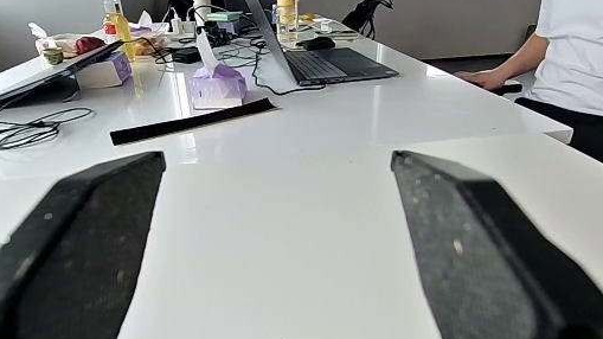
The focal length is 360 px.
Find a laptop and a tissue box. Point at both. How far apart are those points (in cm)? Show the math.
Laptop: pixel (335, 64), depth ≈ 91.7 cm
Tissue box: pixel (219, 90), depth ≈ 66.9 cm
Gap across the image ≈ 26.9 cm
Depth gap = 91.7 − 66.9 = 24.8 cm
Distance = √(gap across the image² + depth gap²) = √(26.9² + 24.8²) = 36.6 cm
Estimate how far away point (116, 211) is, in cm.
7.6
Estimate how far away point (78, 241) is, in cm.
6.4
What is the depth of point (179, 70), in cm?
94.5
